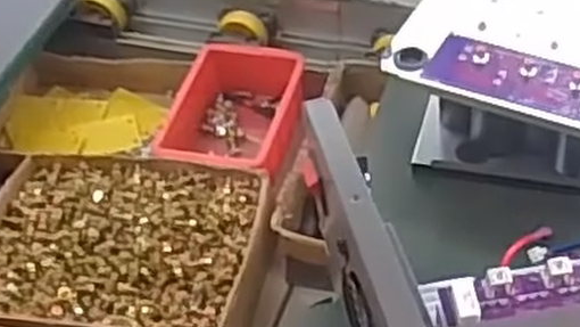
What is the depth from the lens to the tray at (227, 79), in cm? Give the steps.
Opposite edges: (175, 95), (299, 120)
Actual span parallel to the image plane ≈ 11.2 cm
Apparent span = √((299 − 175)² + (120 − 95)²) = 126 px
Focal length ≈ 880 px
Depth = focal length × actual span ÷ apparent span = 880 × 11.2 ÷ 126 = 78.2 cm
